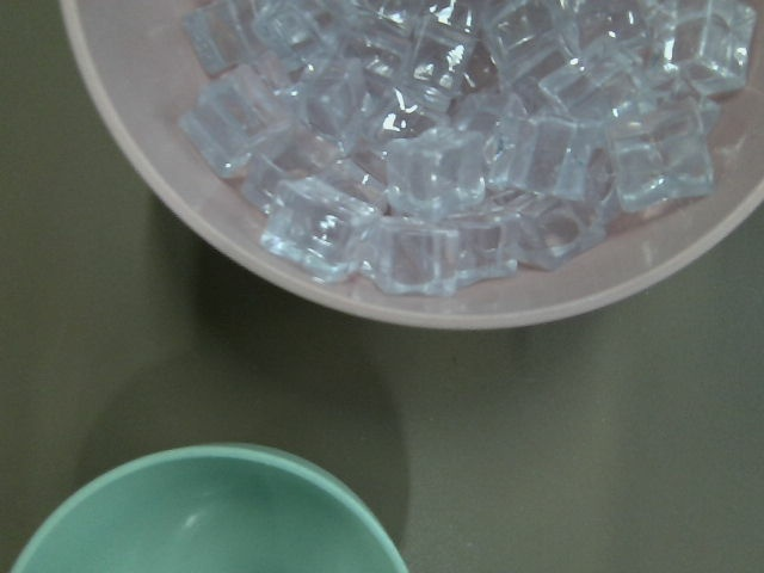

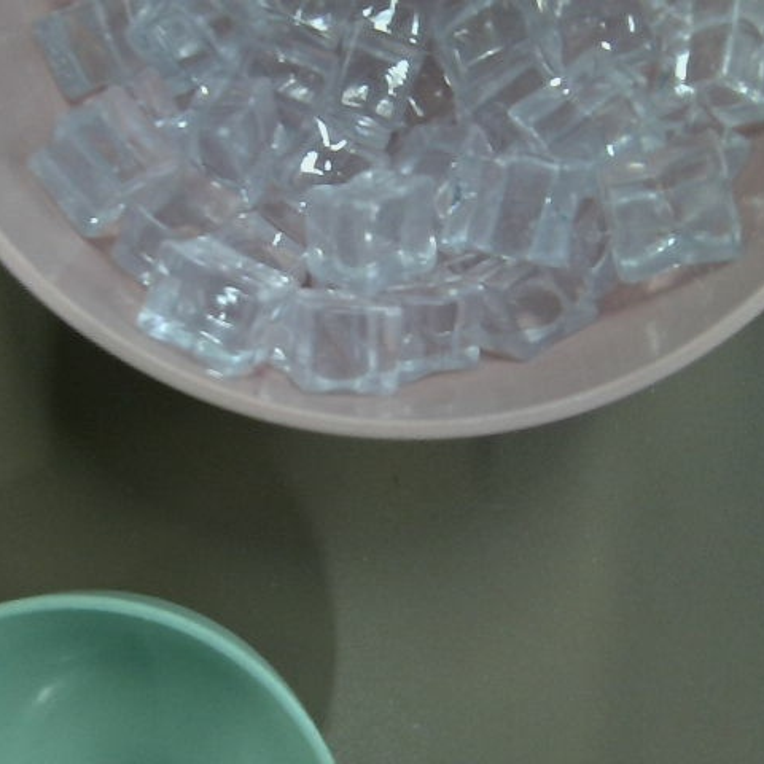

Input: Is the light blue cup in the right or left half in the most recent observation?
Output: left
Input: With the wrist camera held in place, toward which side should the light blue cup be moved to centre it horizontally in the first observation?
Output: right
